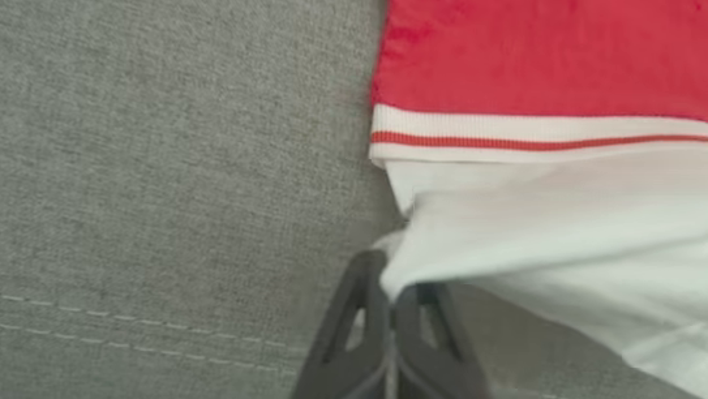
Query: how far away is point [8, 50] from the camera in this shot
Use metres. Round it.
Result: I'd say 0.16m.
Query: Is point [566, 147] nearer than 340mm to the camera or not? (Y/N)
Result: Y
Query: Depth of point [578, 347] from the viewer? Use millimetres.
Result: Looks like 191mm.
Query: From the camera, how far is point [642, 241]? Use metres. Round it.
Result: That's 0.13m.
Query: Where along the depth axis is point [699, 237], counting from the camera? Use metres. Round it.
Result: Depth: 0.14m.
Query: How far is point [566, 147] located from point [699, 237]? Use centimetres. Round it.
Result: The distance is about 6cm.
